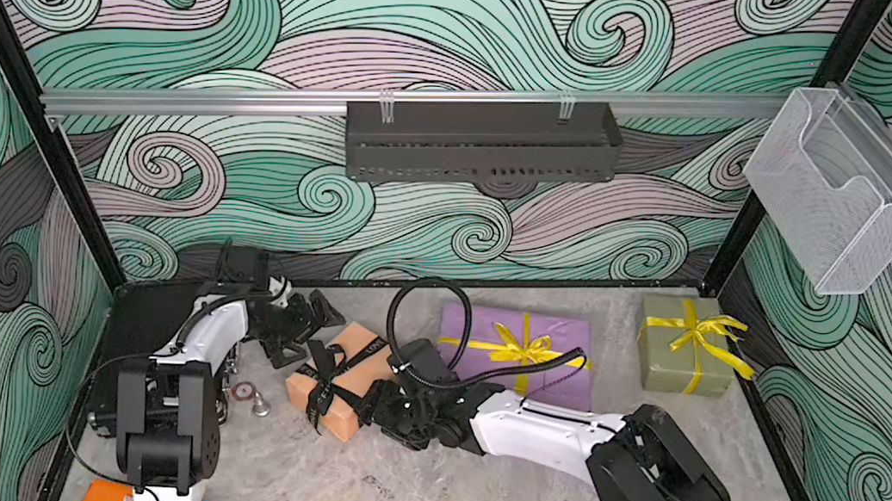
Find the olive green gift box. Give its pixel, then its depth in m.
(684, 343), 1.054 m
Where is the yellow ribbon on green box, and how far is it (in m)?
(702, 334), 1.062 m
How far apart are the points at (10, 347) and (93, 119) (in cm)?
38.7
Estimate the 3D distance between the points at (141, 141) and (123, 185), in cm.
10.8
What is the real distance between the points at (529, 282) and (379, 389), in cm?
53.1
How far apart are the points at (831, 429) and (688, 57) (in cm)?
60.7
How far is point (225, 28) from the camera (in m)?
0.903
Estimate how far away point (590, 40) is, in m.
0.917
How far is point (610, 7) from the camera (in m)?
0.887
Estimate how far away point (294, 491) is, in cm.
96.0
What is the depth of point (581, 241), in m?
1.211
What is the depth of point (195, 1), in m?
0.875
